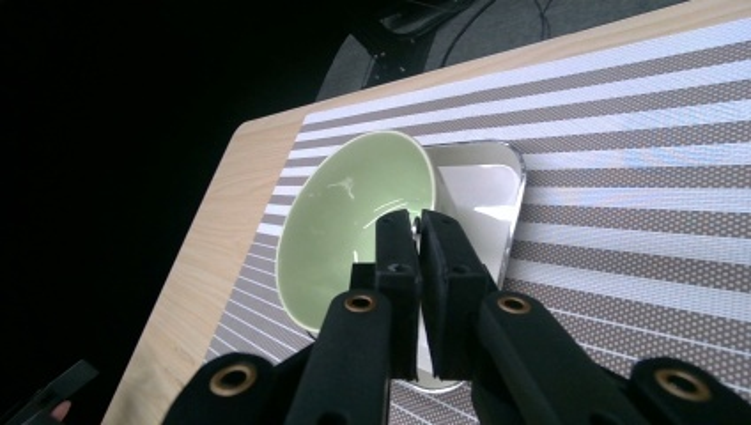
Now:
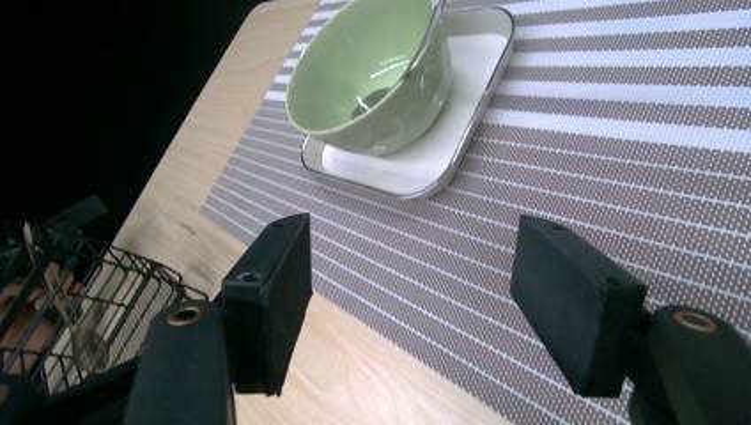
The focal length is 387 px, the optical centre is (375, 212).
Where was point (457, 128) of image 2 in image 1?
hidden
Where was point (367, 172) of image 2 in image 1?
hidden
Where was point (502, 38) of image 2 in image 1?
[509, 170]
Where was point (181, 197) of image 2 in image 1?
[180, 348]
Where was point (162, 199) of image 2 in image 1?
[160, 348]
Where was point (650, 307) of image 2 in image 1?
out of view
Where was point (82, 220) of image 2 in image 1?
[72, 392]
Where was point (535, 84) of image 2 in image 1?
[561, 228]
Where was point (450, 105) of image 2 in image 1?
hidden
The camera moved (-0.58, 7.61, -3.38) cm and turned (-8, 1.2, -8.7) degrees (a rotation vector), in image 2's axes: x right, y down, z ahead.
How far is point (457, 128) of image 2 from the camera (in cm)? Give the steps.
Match in image 1: hidden, so can't triangulate
Depth ≈ 26.3 cm
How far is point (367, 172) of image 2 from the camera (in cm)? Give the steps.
Match in image 1: hidden, so can't triangulate
Depth ≈ 29.6 cm
